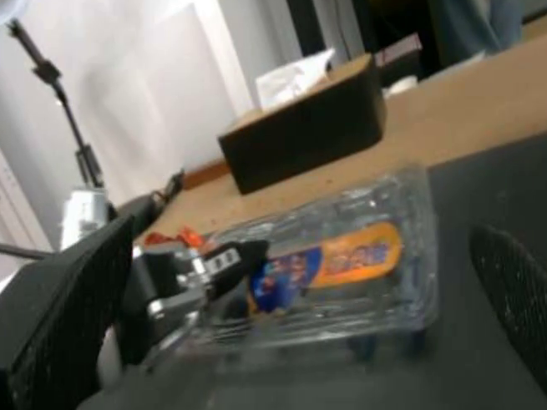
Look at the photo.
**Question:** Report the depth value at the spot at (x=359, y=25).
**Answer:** 120.9 cm from the camera.

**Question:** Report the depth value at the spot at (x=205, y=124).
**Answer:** 77.2 cm from the camera.

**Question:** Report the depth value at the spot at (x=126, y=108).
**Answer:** 84.4 cm from the camera.

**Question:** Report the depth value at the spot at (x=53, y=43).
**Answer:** 85.0 cm from the camera.

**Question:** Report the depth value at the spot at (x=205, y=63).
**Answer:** 72.8 cm from the camera.

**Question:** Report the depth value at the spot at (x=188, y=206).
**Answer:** 72.2 cm from the camera.

